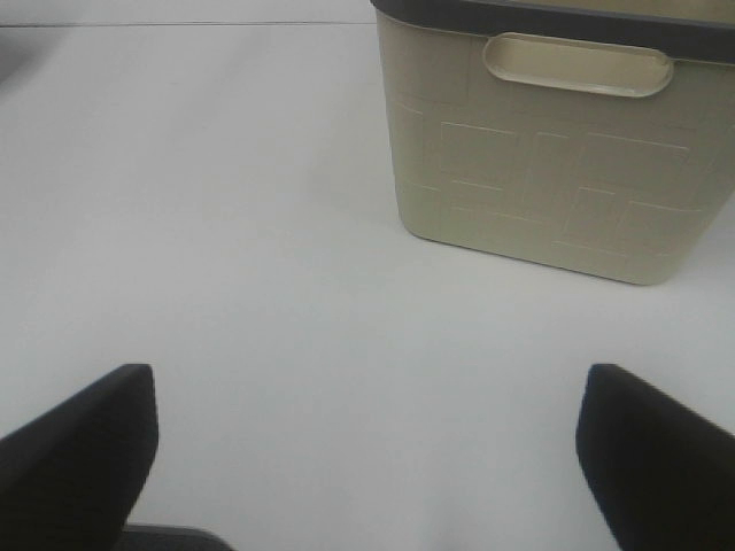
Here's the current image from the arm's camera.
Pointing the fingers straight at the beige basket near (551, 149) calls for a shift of 11.6 cm to the right and 0.8 cm up.
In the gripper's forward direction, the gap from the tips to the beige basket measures 24.3 cm.
